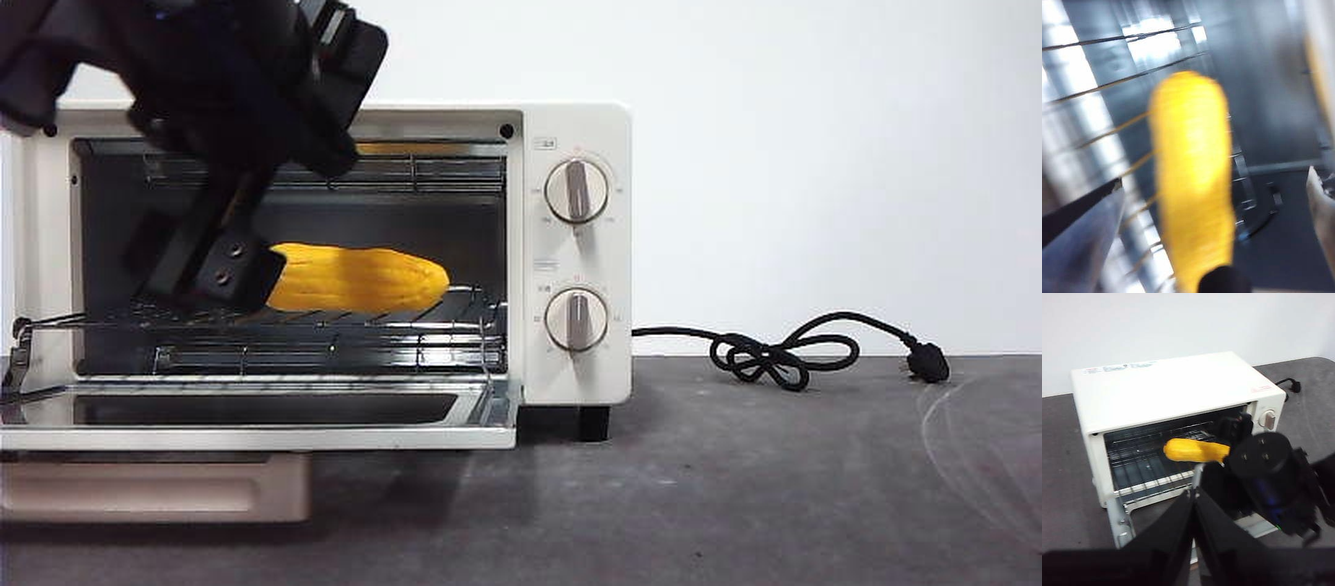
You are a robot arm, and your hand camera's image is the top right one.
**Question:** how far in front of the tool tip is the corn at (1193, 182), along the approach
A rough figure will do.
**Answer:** 5 cm.

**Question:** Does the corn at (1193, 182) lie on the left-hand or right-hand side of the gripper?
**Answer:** Confirmed: left.

